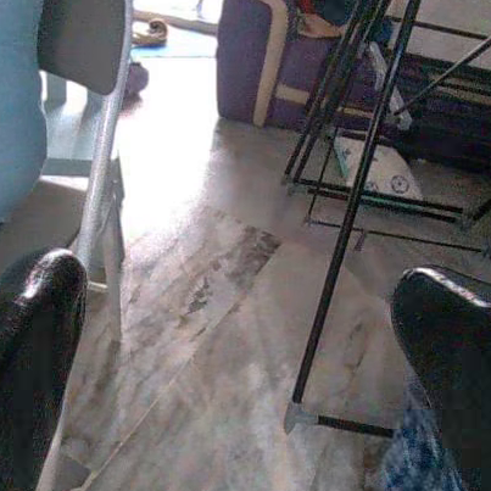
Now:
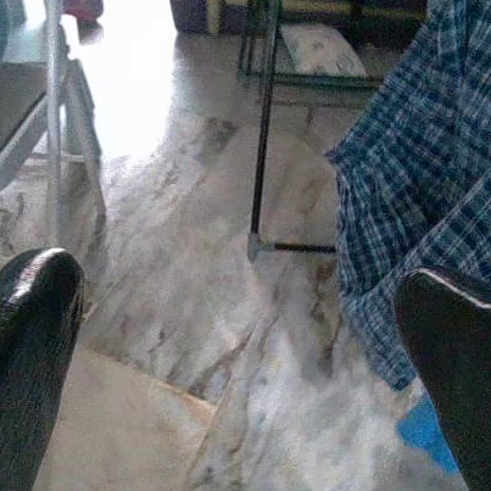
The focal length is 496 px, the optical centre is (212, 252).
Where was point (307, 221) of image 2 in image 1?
[353, 380]
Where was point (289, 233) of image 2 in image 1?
[332, 394]
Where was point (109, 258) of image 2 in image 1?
[117, 406]
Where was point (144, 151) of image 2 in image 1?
[172, 260]
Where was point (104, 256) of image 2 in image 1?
[112, 401]
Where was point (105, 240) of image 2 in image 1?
[116, 378]
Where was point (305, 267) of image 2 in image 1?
[350, 447]
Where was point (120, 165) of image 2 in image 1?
[143, 274]
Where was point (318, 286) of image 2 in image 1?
[365, 479]
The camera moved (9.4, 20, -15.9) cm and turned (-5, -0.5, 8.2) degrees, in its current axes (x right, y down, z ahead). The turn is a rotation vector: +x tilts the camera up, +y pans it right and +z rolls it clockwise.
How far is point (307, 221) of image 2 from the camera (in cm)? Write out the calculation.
Same point in image 1: (353, 380)
Lens distortion: small
Without the rotation = (353, 380) rotated by (5, 0.5, -8.2) degrees = (369, 314)
Shift in y = 314 − 221 = 93 px
Pixels from centre = 314 − 252 = 62 px
Depth = (focal length × move down − pixels from centre × move ahead) / shift = (496 × 20 − 62 × (-15.9)) / 93 = (9920 − (-985.8)) / 93 = 10905.8 / 93 = 117.3 cm
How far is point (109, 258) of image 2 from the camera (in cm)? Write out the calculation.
Same point in image 1: (117, 406)
Lens distortion: small
Without the rotation = (117, 406) rotated by (5, 0.5, -8.2) degrees = (143, 371)
Shift in y = 371 − 258 = 113 px
Pixels from centre = 371 − 252 = 119 px
Depth = (focal length × move down − pixels from centre × move ahead) / shift = (496 × 20 − 119 × (-15.9)) / 113 = (9920 − (-1892.1)) / 113 = 11812.1 / 113 = 104.5 cm
